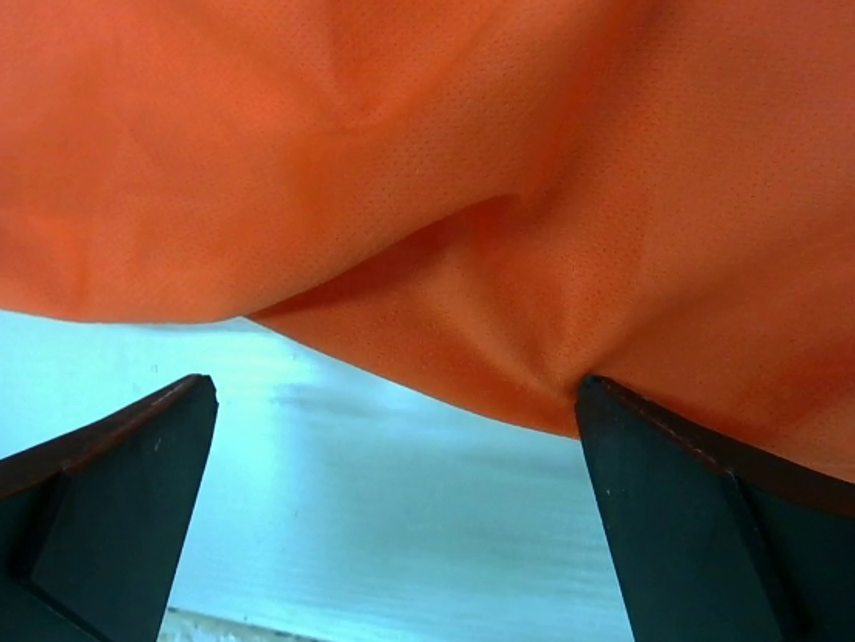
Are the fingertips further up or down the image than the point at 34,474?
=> Up.
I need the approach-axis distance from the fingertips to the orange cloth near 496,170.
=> 23 millimetres.
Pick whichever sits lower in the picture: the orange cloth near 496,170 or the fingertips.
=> The fingertips.
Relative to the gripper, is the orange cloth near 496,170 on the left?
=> No.
